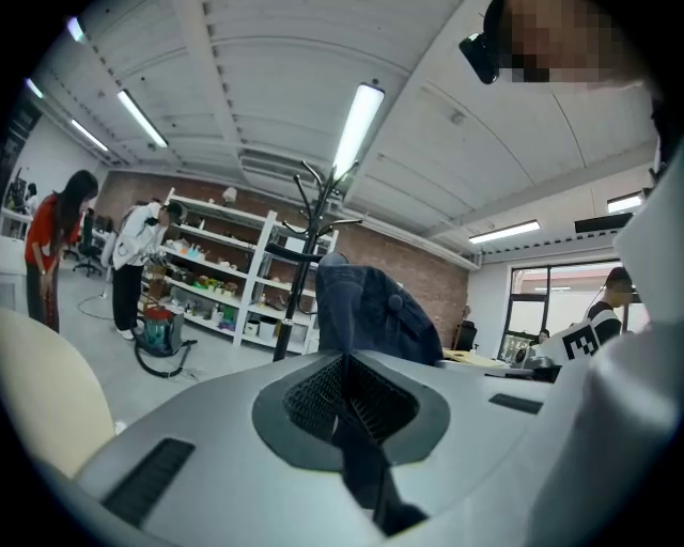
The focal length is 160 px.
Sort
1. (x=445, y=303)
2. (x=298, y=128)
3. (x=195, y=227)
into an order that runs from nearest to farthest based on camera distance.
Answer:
(x=298, y=128), (x=195, y=227), (x=445, y=303)

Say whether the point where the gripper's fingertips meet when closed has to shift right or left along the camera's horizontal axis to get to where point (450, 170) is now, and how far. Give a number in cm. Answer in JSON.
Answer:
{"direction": "right", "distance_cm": 129.9}

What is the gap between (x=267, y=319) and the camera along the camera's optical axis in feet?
7.056

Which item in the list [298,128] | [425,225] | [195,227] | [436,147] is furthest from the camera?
[425,225]

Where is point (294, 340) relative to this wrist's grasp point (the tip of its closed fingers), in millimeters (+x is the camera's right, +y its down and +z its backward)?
(-796, 1039, -2278)

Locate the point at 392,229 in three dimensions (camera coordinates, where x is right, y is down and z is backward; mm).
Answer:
(891, -778, -2879)

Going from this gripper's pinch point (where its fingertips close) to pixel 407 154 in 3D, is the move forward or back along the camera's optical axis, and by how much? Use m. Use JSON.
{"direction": "forward", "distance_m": 1.502}

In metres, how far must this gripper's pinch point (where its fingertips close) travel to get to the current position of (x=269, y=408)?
0.069

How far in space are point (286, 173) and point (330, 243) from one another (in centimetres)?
127.0

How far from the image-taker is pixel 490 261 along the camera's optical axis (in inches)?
127.41

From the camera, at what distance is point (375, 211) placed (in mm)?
3169

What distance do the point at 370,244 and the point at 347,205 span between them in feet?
2.993

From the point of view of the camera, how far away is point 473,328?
3.212 metres

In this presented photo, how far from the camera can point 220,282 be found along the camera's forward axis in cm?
213.2

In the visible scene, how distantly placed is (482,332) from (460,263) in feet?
5.955

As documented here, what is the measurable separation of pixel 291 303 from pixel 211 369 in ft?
5.084

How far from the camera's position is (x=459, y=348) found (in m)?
3.211

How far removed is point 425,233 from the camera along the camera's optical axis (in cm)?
331.4

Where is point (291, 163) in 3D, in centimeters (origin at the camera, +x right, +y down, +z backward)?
(-78.0, -157.6, -206.6)

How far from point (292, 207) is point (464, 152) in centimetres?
275.2

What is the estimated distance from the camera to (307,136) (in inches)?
65.80

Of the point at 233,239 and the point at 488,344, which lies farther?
the point at 488,344

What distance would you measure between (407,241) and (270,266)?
2.745 m

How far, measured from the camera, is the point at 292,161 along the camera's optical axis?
81.58 inches

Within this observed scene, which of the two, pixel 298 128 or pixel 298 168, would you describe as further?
pixel 298 168

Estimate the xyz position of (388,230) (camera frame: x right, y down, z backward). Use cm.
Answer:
(85.2, -79.5, -303.3)

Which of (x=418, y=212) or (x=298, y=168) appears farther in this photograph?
(x=418, y=212)
